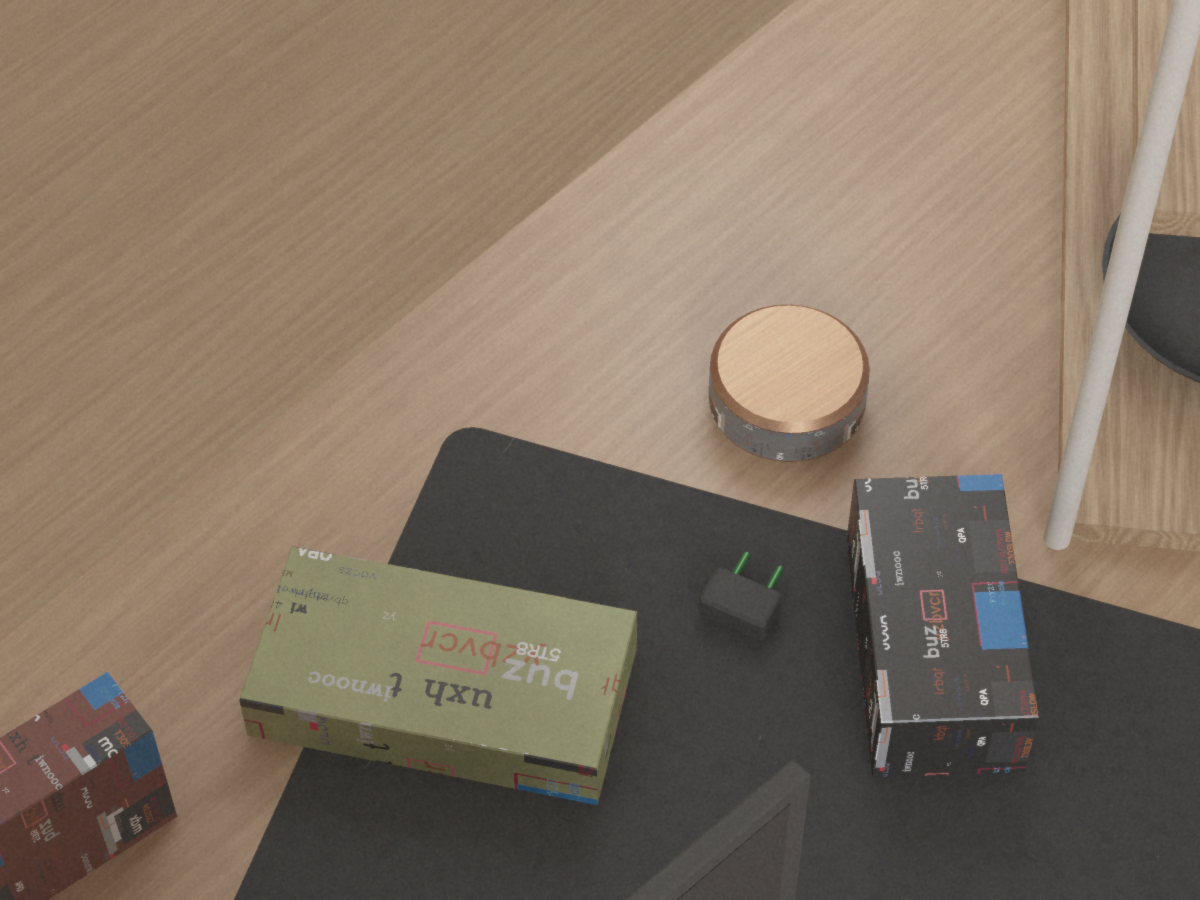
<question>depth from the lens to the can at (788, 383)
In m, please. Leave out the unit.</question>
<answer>1.43</answer>
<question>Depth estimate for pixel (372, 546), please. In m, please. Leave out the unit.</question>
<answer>1.42</answer>
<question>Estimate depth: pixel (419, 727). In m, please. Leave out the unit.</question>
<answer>1.31</answer>
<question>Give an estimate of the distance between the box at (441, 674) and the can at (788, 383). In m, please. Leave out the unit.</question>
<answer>0.25</answer>
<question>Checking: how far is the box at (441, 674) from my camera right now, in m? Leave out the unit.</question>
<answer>1.33</answer>
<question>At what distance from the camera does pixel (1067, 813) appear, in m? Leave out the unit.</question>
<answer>1.32</answer>
